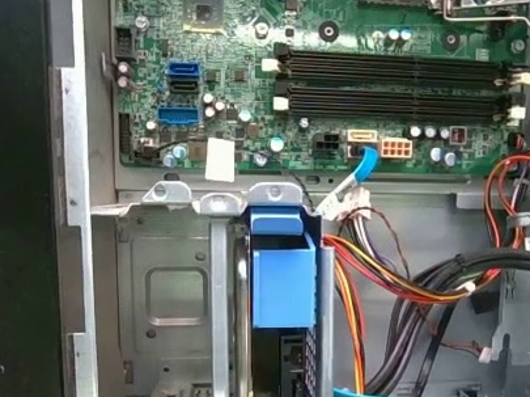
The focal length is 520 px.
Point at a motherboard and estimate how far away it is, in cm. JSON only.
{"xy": [302, 51], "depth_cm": 29.9}
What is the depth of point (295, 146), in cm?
30.9
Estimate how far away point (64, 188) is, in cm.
15.0
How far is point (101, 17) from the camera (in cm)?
26.6
